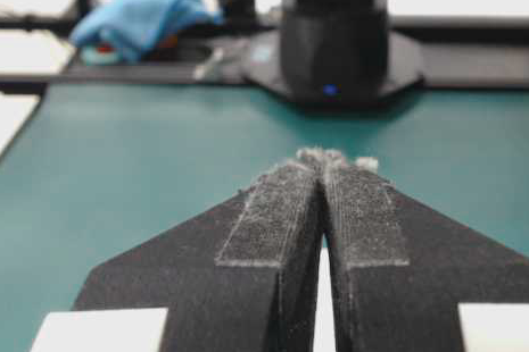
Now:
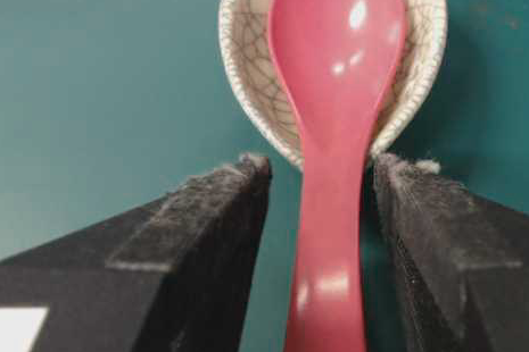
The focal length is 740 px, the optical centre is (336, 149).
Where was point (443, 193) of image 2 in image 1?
on the gripper
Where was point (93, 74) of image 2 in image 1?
out of view
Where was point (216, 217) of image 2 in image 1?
on the gripper
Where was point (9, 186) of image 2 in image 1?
out of view
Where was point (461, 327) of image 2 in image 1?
on the gripper
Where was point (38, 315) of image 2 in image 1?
on the gripper
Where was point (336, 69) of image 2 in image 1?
out of view
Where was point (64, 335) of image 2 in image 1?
on the gripper
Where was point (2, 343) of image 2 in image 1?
on the gripper
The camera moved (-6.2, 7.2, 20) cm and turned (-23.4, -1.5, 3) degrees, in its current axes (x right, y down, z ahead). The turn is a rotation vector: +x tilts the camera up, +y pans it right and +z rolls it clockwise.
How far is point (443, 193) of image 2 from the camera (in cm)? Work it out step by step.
Same point in image 1: it moves with the camera, so can't triangulate
Depth by eye ≈ 12.6 cm
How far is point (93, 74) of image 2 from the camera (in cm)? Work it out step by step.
Same point in image 1: out of view, so can't triangulate
Depth by eye ≈ 21.9 cm
